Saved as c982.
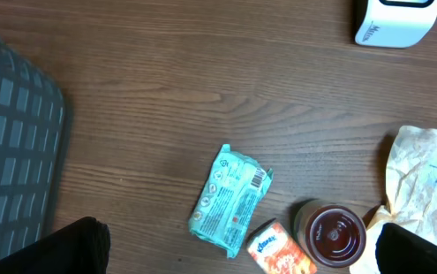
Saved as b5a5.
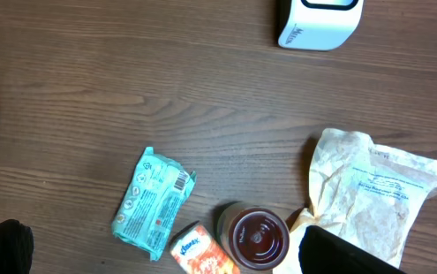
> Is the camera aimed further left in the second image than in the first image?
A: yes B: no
B
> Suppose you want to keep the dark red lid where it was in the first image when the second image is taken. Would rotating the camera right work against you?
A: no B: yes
B
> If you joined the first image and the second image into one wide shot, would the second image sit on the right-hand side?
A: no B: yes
B
